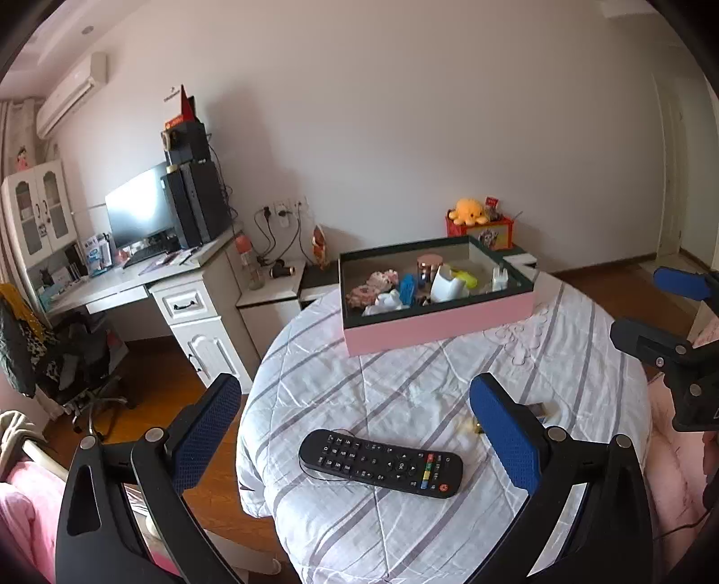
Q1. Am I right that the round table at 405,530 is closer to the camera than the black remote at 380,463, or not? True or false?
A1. True

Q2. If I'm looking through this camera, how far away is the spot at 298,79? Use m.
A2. About 1.041 metres

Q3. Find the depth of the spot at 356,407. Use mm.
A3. About 283 millimetres

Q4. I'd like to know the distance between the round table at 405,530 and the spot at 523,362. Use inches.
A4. About 9.3 inches

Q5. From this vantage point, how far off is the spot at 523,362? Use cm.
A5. About 28.7 centimetres

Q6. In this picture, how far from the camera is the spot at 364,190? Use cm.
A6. About 133.3 centimetres

